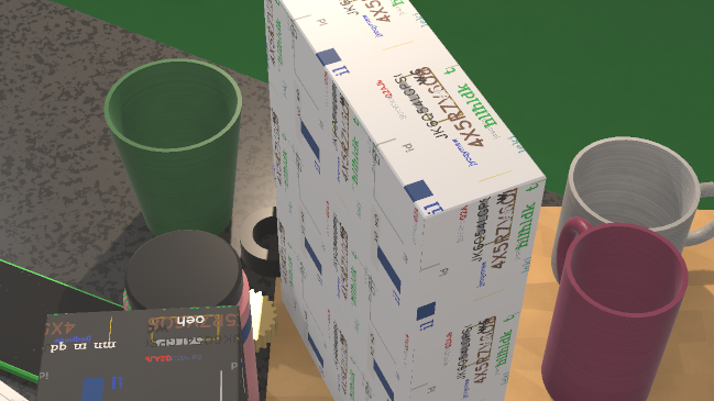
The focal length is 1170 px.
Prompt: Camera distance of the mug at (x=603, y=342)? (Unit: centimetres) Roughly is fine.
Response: 69 centimeters

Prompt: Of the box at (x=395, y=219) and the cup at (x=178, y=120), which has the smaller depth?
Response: the box

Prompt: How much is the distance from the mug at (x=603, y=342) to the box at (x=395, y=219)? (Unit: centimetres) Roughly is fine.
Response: 22 centimeters

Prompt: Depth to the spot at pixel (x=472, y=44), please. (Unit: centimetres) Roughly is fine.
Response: 239 centimeters

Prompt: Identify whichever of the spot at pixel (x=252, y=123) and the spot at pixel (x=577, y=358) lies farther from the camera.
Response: the spot at pixel (x=252, y=123)

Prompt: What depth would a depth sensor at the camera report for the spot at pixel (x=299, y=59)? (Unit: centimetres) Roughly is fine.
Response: 59 centimeters

